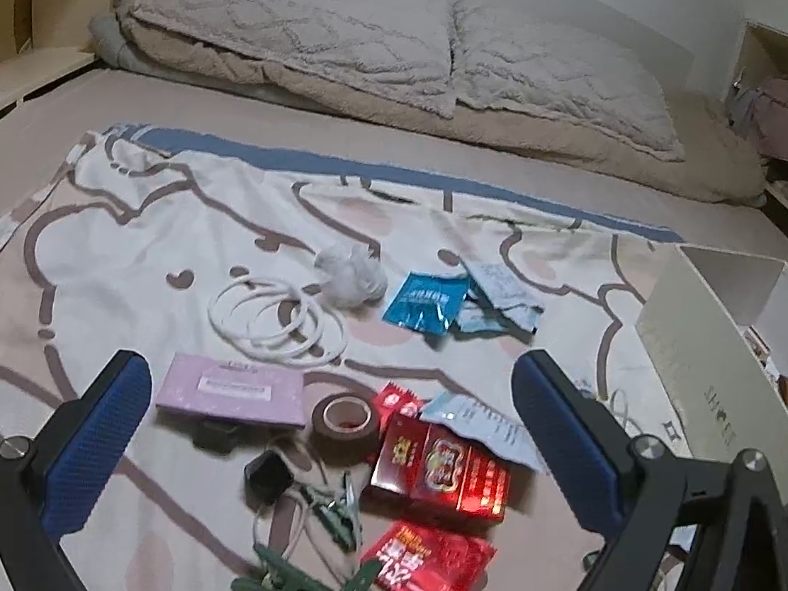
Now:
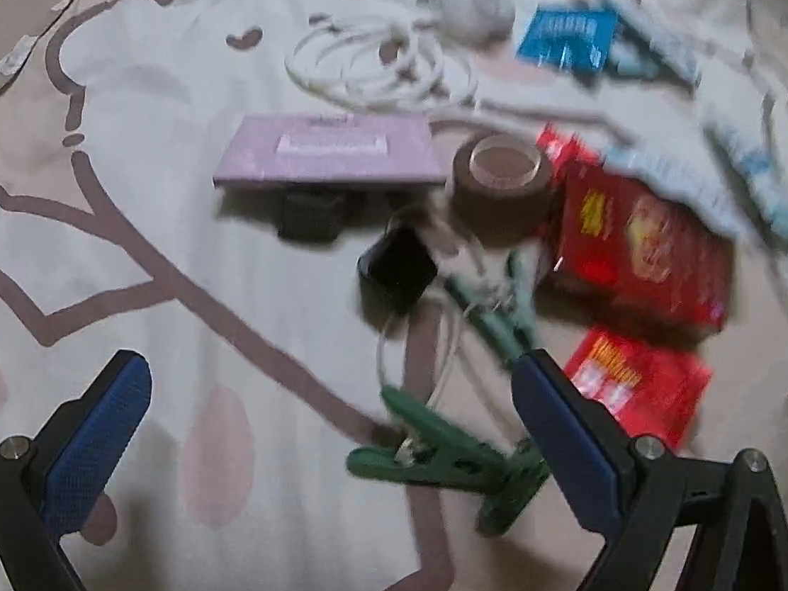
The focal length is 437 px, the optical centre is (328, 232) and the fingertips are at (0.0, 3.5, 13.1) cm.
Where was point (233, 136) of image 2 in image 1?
[167, 370]
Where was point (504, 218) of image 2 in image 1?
[343, 450]
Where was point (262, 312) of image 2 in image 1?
[181, 492]
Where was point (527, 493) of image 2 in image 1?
out of view
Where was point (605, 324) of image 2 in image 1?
[410, 517]
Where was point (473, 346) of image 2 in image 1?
[315, 526]
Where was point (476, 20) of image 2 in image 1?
[354, 292]
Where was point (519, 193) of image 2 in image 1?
[353, 436]
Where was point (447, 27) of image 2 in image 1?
[330, 297]
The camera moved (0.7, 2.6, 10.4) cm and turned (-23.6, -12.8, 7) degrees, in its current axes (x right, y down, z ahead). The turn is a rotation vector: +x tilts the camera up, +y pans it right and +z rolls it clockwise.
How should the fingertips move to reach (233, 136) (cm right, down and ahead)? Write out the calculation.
In image 1: (167, 370)
Lens distortion: too large to triangulate
Estimated depth ≈ 19.9 cm
Right of the camera ≈ -4.5 cm
Down from the camera ≈ -4.5 cm
Offset = (right, down, depth) - fingertips = (-4.5, -4.5, 19.9) - (0.0, 3.5, 13.1) = (-4.5, -8.0, 6.8) cm
Would closing now pinch that exact spot? no
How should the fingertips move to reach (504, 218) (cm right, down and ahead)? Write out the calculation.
In image 1: (343, 450)
Lens distortion: too large to triangulate
Estimated depth ≈ 16.2 cm
Right of the camera ≈ 6.9 cm
Down from the camera ≈ -0.6 cm
Offset = (right, down, depth) - fingertips = (6.9, -0.6, 16.2) - (0.0, 3.5, 13.1) = (6.9, -4.1, 3.1) cm
Would closing now pinch that exact spot? no
